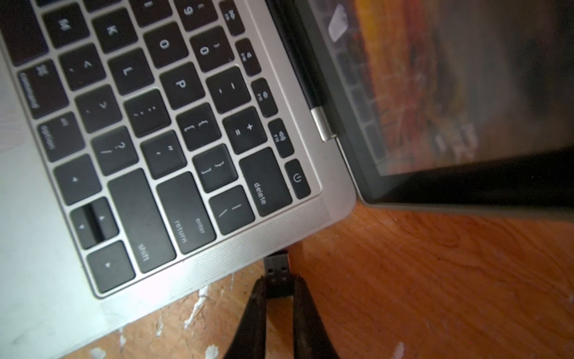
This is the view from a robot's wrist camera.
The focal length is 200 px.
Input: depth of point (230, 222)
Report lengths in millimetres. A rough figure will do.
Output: 90 millimetres
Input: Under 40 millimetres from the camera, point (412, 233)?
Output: no
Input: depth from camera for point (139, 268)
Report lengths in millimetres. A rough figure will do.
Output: 87 millimetres
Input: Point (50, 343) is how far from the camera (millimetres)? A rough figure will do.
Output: 84 millimetres
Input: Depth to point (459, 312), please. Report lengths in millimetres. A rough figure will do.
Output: 103 millimetres
